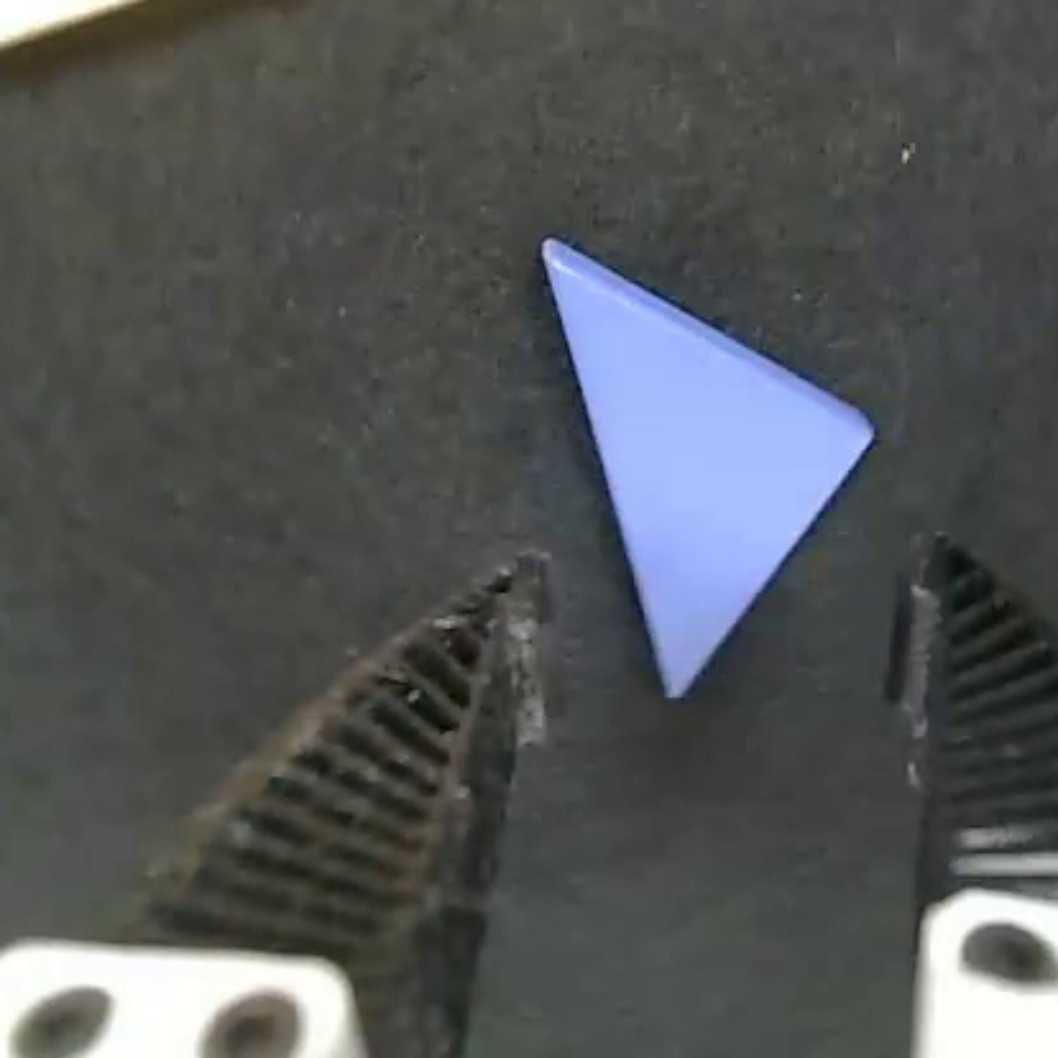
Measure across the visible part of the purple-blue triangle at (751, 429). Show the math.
Actual span ≈ 3.5 cm
Edges: (601, 472), (847, 402)
Span in pixels = sqrt((847 - 601)^2 + (472 - 402)^2) = 256 px
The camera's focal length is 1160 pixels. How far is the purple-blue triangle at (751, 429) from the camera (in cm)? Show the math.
Depth = focal length * actual span / span in pixels = 1160 * 3.5 / 256 = 15.9 cm
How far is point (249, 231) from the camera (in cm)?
14.0
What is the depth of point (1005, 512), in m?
0.171
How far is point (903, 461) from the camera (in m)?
0.165
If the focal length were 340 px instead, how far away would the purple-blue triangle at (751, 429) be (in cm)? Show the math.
Depth = focal length * actual span / span in pixels = 340 * 3.5 / 256 = 4.6 cm
